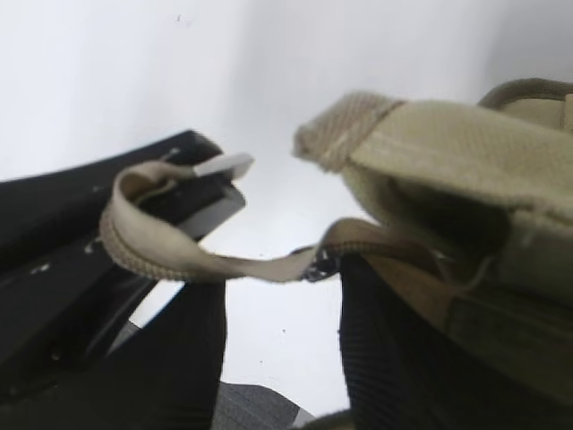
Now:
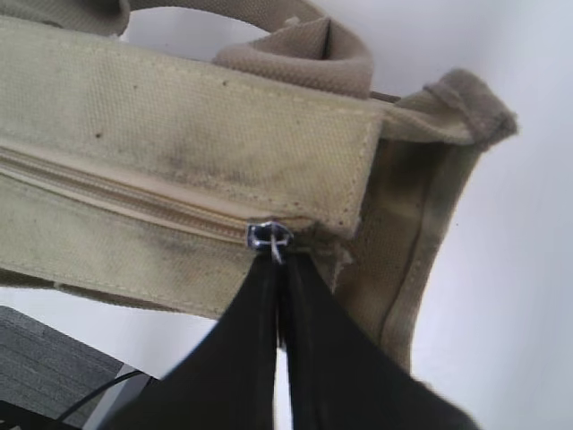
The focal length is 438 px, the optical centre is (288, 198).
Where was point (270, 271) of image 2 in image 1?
on the gripper
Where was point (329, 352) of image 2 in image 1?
on the gripper
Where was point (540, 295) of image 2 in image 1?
out of view
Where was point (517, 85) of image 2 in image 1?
out of view
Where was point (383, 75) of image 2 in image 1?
out of view
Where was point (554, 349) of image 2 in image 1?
out of view
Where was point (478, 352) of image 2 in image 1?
out of view
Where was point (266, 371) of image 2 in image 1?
on the gripper
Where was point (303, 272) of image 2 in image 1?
on the gripper
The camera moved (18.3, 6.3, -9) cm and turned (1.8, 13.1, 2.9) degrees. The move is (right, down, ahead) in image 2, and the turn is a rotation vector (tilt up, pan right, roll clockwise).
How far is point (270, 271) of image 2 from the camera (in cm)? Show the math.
In image 1: it moves with the camera, so can't triangulate
Estimated depth ≈ 10.6 cm
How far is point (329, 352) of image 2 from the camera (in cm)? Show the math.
In image 1: it moves with the camera, so can't triangulate
Estimated depth ≈ 7.5 cm
